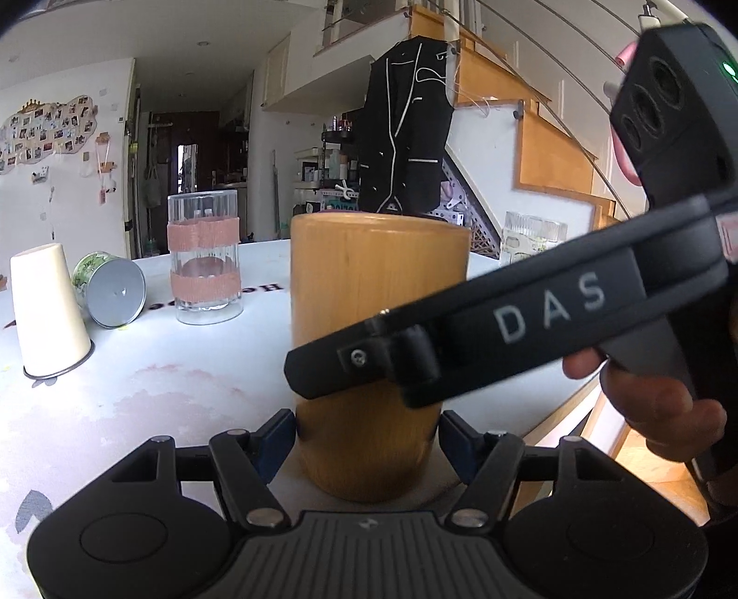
Between the point at (x=378, y=144) and the wooden cup at (x=374, y=268), the lens is nearest to the wooden cup at (x=374, y=268).
Of the point at (x=470, y=141) and the point at (x=380, y=414), the one with the larger depth is the point at (x=470, y=141).
Measured from the camera, the point at (x=283, y=347) is 28 cm away.
